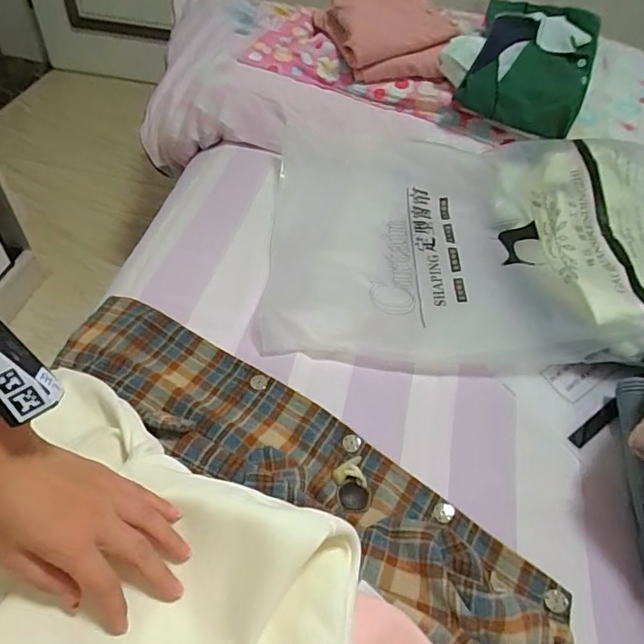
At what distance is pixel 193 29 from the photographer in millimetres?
1054

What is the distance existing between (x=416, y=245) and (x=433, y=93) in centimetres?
32.3

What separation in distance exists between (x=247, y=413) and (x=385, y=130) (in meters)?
0.59

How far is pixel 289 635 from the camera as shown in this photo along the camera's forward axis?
0.37 meters

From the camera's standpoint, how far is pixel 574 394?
676mm

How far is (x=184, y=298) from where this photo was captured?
692 mm

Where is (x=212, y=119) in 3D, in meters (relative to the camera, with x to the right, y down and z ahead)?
(-0.208, -0.384, 0.955)

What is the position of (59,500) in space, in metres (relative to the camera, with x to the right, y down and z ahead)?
(-0.178, 0.120, 0.337)

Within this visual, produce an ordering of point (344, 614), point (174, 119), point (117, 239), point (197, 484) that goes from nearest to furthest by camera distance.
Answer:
point (344, 614), point (197, 484), point (174, 119), point (117, 239)

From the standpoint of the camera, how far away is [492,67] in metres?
0.86

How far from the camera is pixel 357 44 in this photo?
96.8cm

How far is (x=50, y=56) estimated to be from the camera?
7.028 feet

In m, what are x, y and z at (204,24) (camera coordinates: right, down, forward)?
(-0.246, -0.623, 1.059)

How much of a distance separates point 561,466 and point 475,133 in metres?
0.59

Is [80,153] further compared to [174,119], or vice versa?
[80,153]

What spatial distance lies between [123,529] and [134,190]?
1480 mm

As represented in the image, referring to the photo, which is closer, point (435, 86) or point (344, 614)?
point (344, 614)

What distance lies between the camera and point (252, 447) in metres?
0.56

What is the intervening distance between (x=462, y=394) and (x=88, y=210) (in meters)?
1.35

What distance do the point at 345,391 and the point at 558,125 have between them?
622 mm

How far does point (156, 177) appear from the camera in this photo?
1.66 m

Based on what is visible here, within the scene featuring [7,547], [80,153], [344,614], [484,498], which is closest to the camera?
[7,547]
